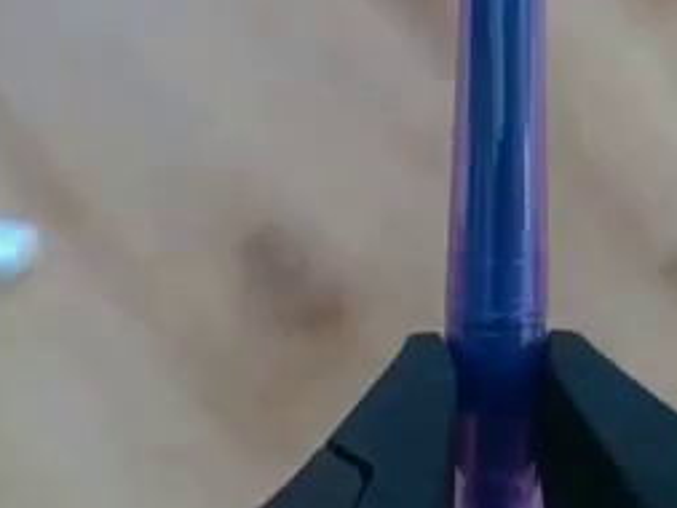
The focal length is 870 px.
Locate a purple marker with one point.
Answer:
(499, 86)

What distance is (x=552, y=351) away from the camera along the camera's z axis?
9.6 centimetres

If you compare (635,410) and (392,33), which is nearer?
(635,410)

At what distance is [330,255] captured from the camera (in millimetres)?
210

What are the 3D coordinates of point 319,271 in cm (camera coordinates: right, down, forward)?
(-0.4, 0.4, 21.0)

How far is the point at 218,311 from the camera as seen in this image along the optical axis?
21.0 cm

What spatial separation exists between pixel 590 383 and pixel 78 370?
0.15 m

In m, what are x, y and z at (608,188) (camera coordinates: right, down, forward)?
(0.067, -0.016, 0.209)

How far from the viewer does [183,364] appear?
0.21 meters

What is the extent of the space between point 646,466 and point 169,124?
0.542 ft

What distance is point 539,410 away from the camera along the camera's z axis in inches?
3.61

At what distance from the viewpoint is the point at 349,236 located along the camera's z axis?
0.690 ft

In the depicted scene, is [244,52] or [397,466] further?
[244,52]

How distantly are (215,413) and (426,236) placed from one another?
0.07 metres

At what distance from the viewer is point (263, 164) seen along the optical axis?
8.33 inches

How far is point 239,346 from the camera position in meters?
0.21

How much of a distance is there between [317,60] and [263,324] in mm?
66

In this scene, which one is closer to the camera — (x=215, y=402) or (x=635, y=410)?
(x=635, y=410)
